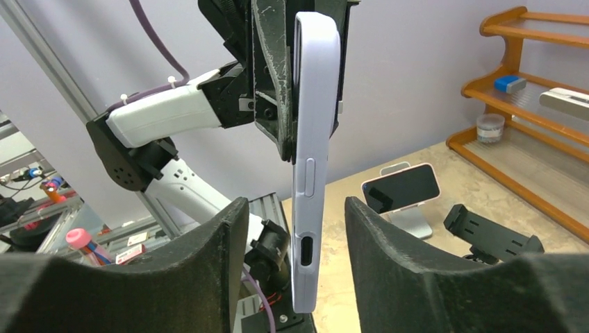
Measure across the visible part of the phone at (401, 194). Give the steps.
True size ≈ 7.4 cm
Edge pixels: (395, 172), (406, 207)
Size in the image = √((406 − 395)² + (207 − 172)²) = 37 px
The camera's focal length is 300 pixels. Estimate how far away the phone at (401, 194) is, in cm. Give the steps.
Depth = focal length × true size / size in the image = 300 × 7.4 / 37 = 60.0 cm
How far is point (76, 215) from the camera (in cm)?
107.0
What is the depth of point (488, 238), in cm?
26.3
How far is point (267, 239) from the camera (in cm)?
52.6
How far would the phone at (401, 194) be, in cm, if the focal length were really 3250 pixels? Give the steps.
Depth = focal length × true size / size in the image = 3250 × 7.4 / 37 = 650.0 cm
